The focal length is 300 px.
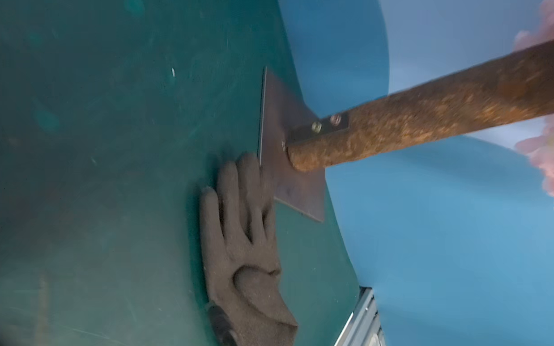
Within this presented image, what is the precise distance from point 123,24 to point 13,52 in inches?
3.20

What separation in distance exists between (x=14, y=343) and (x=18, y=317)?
0.012 m

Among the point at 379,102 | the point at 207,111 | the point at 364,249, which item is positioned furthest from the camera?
the point at 364,249

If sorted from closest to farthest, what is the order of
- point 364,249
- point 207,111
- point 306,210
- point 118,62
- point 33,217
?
point 33,217 → point 118,62 → point 207,111 → point 306,210 → point 364,249

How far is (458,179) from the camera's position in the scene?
412mm

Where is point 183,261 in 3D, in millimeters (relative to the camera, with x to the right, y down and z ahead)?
(-75, 67, 225)

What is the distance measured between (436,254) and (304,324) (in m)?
0.229

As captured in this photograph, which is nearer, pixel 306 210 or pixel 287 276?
pixel 287 276

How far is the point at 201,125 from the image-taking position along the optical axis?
0.269 metres

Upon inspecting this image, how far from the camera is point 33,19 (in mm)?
174

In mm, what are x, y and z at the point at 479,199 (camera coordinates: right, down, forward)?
(248, 34, 408)

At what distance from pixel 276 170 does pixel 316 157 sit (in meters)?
0.049

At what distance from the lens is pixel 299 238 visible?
367 mm

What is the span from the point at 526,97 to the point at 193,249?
0.261 meters

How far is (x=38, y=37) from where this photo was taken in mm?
174

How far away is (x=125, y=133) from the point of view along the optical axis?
0.207 m

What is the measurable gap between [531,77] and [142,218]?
11.11 inches

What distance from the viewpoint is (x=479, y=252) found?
428mm

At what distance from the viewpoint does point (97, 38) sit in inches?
8.06

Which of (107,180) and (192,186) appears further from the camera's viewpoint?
(192,186)

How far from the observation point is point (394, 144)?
1.027 feet

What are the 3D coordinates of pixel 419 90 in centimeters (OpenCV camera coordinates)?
(12.1, -6.4, 29.1)

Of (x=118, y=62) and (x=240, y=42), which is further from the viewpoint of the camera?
(x=240, y=42)
